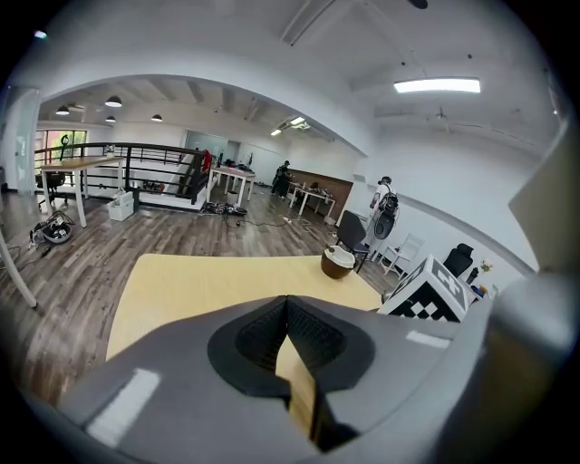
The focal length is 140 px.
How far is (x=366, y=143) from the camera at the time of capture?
2.80 m

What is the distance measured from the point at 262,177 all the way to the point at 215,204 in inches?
132.98

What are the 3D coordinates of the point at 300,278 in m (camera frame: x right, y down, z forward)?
(0.033, 0.130, 0.358)

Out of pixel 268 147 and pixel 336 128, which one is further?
pixel 268 147

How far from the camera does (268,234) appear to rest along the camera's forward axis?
2.27 metres

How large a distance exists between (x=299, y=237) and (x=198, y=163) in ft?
7.21

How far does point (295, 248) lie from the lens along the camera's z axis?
2125mm

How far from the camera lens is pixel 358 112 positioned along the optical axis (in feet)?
7.80

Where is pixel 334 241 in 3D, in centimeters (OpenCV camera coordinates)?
(105.9, 24.8, 300.0)

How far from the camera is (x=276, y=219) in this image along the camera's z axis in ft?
10.03

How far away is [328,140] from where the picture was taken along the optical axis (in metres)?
4.54

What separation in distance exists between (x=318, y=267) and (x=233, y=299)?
272 millimetres

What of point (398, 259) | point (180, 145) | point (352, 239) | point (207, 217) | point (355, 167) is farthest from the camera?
point (180, 145)

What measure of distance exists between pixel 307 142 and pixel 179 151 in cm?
504.4

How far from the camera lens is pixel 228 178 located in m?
3.58

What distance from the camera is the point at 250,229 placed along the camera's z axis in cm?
220.1

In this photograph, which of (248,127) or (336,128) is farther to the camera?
(248,127)

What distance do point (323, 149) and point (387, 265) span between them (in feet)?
15.29

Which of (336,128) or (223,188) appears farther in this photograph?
(223,188)

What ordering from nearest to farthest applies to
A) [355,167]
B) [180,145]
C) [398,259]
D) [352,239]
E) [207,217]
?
[352,239]
[207,217]
[398,259]
[355,167]
[180,145]

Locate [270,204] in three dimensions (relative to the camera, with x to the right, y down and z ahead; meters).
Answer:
(-0.542, -0.812, 4.160)

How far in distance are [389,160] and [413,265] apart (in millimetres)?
2501

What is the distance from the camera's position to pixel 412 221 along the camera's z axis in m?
2.36
